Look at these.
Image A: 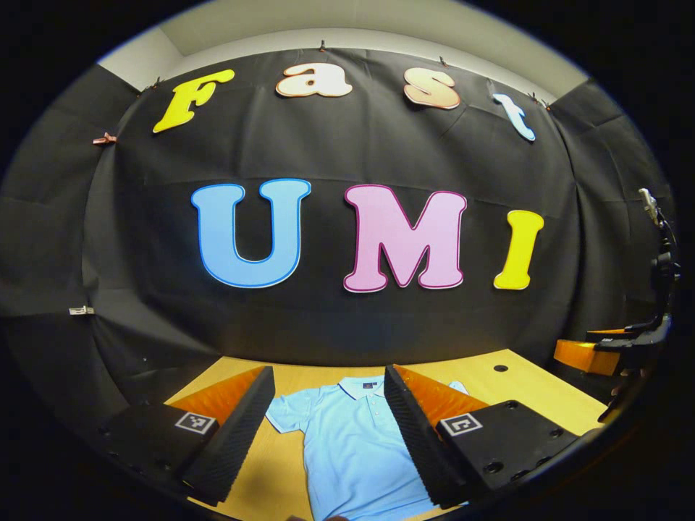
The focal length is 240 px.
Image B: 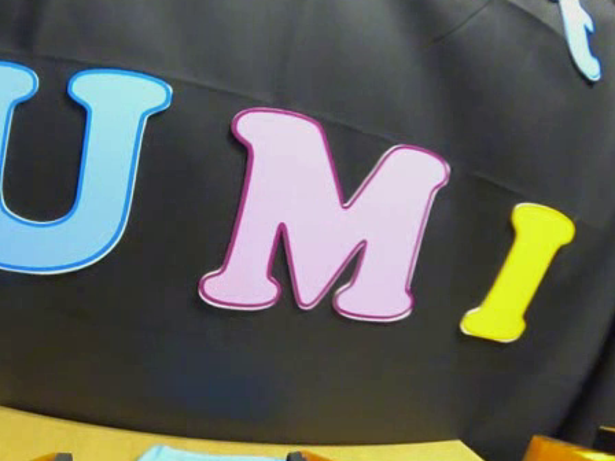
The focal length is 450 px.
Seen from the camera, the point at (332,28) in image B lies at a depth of 22.7 inches.
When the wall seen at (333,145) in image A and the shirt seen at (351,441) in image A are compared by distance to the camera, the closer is the shirt.
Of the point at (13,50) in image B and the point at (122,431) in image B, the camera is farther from the point at (122,431) in image B.
